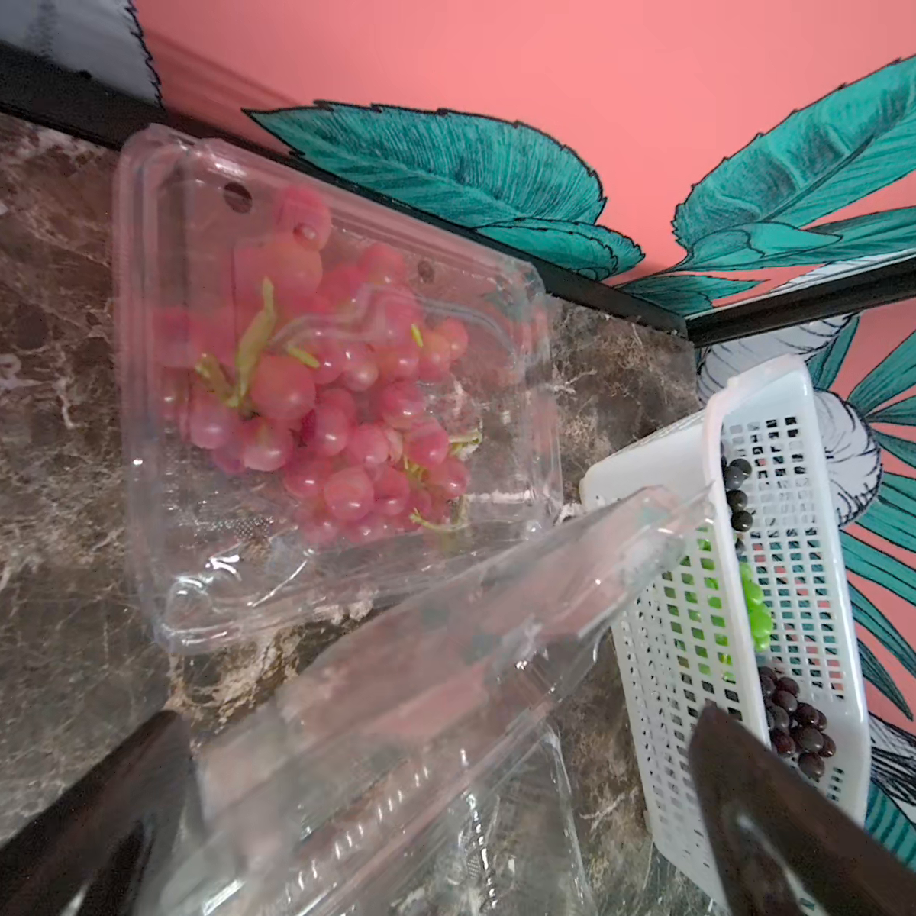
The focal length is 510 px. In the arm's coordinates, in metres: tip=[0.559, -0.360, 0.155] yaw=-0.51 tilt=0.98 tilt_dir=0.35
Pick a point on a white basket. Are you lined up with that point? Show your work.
White basket: pixel (684, 637)
Spot straight below the gripper: (189, 652)
Gap right in the image: about 0.263 m
Gap up in the image: about -0.014 m (measured in the arm's xy plane; from this camera angle, the point appears above the landing spot)
Image right, in the arm's axes = (cos(yaw), sin(yaw)) = (cos(-0.51), sin(-0.51)) = (0.873, -0.488)
Image up, in the arm's axes = (-sin(yaw), cos(yaw)) = (0.488, 0.873)
Move = gap right * image right + gap up * image up = 0.263 * (0.873, -0.488) + (-0.014) * (0.488, 0.873) = (0.223, -0.141) m
Target = tip + move = (0.559, -0.360) + (0.223, -0.141) = (0.782, -0.501) m
Length of the move = sqrt(0.223^2 + (-0.141)^2) = 0.264 m
Lined up (within 0.02 m)? 0.264 >= 0.02, so no
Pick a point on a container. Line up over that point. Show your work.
Container: pixel (419, 485)
Spot straight below the gripper: (189, 652)
Gap right in the image: about 0.072 m
Gap up in the image: about 0.059 m
Image right, in the arm's axes = (cos(yaw), sin(yaw)) = (cos(-0.51), sin(-0.51)) = (0.873, -0.488)
Image up, in the arm's axes = (-sin(yaw), cos(yaw)) = (0.488, 0.873)
Move = gap right * image right + gap up * image up = 0.072 * (0.873, -0.488) + 0.059 * (0.488, 0.873) = (0.092, 0.016) m
Target = tip + move = (0.559, -0.360) + (0.092, 0.016) = (0.651, -0.344) m
Length of the move = sqrt(0.092^2 + 0.016^2) = 0.093 m
Lined up before moving (within 0.02 m)? 0.093 >= 0.02, so no
